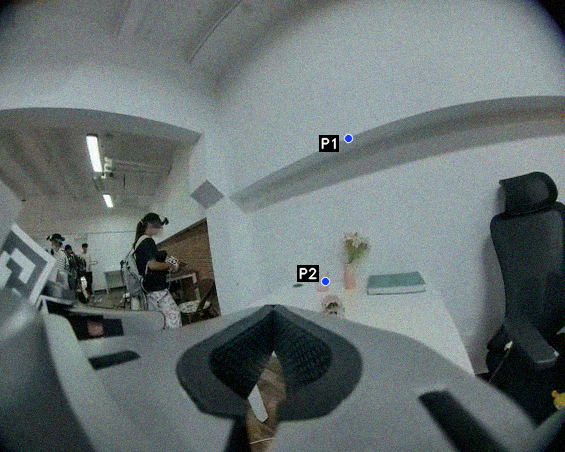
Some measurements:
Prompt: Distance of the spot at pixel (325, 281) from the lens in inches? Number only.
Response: 29.3

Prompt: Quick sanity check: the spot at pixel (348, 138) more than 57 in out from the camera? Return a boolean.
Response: False

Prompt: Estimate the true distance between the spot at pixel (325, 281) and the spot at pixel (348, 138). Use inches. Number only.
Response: 28.1

